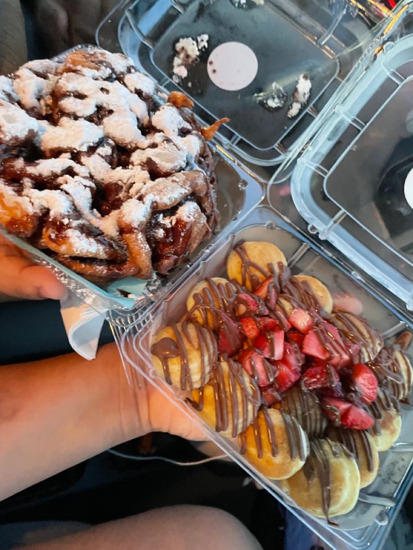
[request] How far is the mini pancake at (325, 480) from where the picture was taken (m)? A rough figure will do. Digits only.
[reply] 0.37
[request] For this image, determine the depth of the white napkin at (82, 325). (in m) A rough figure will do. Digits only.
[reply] 0.40
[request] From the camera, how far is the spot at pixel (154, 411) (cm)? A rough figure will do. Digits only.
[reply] 44
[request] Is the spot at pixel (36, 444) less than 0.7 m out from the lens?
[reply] yes
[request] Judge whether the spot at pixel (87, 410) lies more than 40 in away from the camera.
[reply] no
